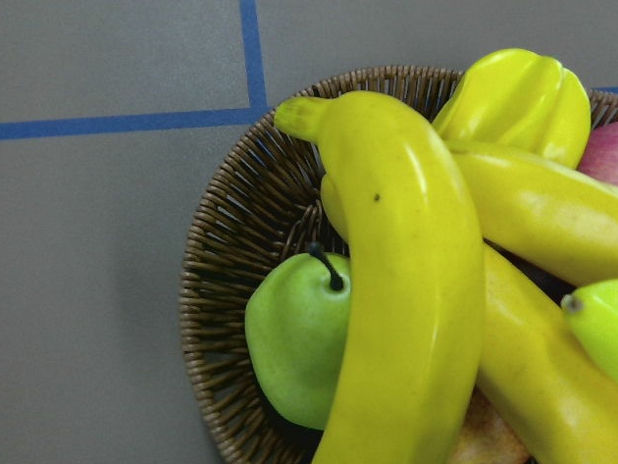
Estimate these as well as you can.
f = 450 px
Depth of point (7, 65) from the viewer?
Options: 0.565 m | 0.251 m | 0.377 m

0.251 m

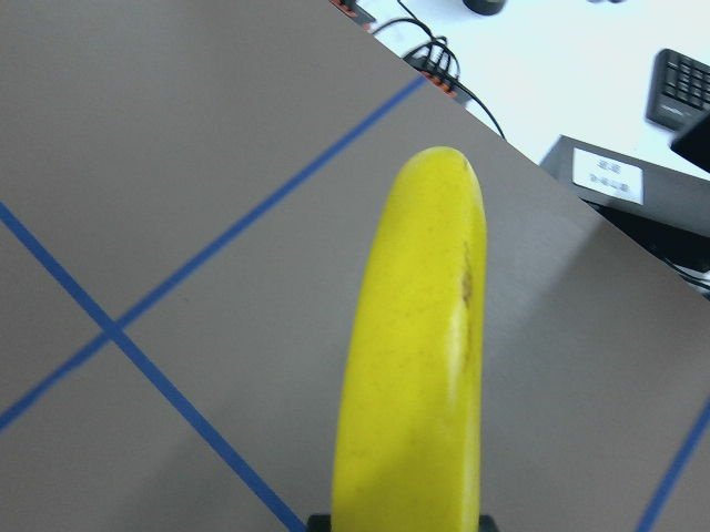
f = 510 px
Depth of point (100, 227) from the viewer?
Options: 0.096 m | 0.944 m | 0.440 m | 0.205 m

0.440 m

